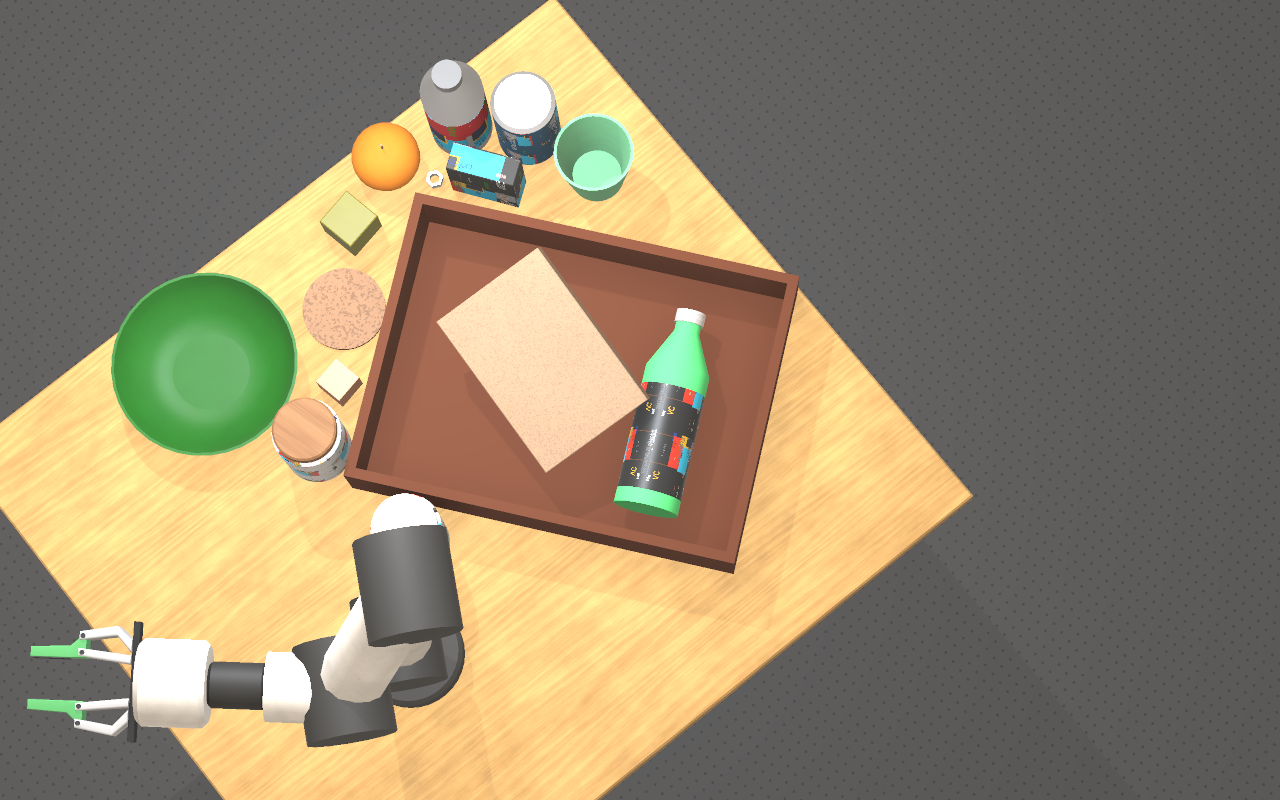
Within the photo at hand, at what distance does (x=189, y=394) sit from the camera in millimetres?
3033

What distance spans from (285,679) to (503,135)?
2.163ft

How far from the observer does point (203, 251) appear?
12.416 ft

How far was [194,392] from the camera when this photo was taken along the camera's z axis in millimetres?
3033

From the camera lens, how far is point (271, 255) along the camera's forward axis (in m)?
3.064

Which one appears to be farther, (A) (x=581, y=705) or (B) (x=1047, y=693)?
(B) (x=1047, y=693)

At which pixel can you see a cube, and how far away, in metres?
(339, 382), 3.003 metres

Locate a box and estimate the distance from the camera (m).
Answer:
[543, 359], 2.940 m

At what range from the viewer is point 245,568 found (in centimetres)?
300.0

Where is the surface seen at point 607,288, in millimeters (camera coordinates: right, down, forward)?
(-34, -115, 3044)

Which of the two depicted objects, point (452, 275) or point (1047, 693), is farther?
point (1047, 693)

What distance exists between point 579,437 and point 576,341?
0.096 meters

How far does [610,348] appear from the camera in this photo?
293.3 centimetres

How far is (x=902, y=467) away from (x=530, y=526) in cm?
38.4

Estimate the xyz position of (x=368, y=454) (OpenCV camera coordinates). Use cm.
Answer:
(-27.7, 5.6, 300.3)

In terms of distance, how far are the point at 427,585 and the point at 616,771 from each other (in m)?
0.530

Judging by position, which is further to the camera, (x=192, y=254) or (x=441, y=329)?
(x=192, y=254)

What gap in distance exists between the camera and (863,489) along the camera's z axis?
2.999 meters

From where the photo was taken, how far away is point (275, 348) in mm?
3027
